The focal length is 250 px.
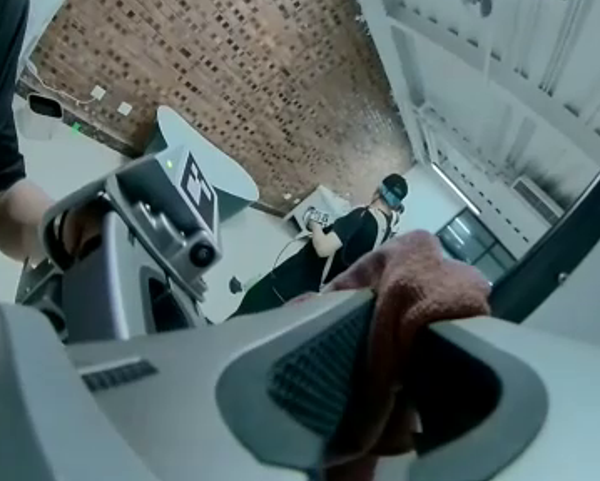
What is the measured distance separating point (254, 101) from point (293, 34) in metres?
0.712

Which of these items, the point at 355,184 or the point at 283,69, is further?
the point at 355,184

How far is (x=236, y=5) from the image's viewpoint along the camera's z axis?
4.550ft

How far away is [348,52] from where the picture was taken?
1.999 meters

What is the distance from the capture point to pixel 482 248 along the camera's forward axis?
13.253 ft

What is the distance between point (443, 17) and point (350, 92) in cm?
132.9

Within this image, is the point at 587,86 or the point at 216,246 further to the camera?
the point at 587,86

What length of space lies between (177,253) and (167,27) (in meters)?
2.043

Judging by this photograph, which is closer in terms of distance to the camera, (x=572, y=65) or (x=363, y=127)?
(x=572, y=65)

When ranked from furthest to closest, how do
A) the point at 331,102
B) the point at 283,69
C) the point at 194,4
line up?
the point at 331,102 > the point at 283,69 > the point at 194,4

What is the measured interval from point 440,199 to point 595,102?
12.394 ft

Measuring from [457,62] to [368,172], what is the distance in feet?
8.943

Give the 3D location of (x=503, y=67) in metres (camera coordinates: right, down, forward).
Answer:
(1.419, -1.208, 1.109)

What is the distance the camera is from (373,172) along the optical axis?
4.184 meters

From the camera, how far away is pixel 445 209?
13.837ft

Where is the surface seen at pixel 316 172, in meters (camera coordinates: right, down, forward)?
(0.210, -0.944, 3.523)

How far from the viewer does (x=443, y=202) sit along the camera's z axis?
4234 mm

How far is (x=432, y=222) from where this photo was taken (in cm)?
434.8

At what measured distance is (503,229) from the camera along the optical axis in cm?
369.4

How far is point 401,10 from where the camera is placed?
162.8 cm

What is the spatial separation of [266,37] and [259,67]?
0.276 meters

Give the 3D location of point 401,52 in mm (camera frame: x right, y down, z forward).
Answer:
(1040, -2101, 2140)

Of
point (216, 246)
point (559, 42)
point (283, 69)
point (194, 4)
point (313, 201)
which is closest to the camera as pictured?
point (216, 246)
